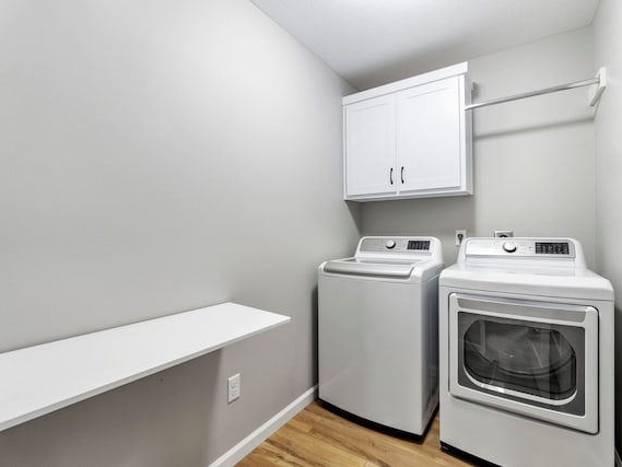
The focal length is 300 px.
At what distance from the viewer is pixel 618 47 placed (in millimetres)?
1308

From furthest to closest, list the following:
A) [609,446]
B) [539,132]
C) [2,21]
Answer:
[539,132], [609,446], [2,21]

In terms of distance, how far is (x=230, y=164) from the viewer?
5.06ft

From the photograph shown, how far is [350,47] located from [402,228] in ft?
4.52

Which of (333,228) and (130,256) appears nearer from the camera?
(130,256)

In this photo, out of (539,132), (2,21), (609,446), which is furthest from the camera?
(539,132)

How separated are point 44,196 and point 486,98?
252cm

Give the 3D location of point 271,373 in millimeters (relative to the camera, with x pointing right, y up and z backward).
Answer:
(-223, -805, -1752)

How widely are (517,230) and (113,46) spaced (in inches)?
94.1

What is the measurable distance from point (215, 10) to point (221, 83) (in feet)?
1.09

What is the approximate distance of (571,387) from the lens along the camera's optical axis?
50.3 inches

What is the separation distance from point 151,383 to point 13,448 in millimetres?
389

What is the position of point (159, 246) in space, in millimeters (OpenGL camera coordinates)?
(-616, -53, -1259)

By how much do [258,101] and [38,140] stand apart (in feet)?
3.34

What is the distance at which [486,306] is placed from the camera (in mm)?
1425

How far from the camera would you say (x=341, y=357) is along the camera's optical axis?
1884mm

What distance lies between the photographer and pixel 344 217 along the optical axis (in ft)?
8.02

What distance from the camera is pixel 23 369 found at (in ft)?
2.67

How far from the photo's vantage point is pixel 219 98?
4.89 ft

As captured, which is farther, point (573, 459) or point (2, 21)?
point (573, 459)

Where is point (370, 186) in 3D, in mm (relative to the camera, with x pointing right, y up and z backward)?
(449, 355, -2261)

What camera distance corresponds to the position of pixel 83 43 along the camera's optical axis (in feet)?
3.44

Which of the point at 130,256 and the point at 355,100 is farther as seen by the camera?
the point at 355,100
